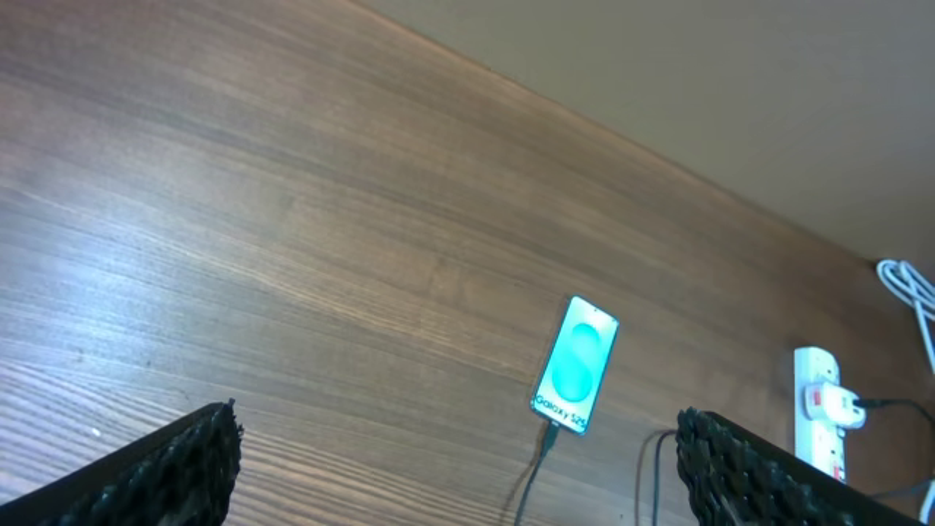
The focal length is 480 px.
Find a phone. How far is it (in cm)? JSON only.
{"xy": [563, 401], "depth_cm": 51.9}
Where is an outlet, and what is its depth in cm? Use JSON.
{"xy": [820, 436], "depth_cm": 60.3}
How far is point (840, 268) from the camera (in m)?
0.765
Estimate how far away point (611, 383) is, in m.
0.550
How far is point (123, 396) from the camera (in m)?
0.388
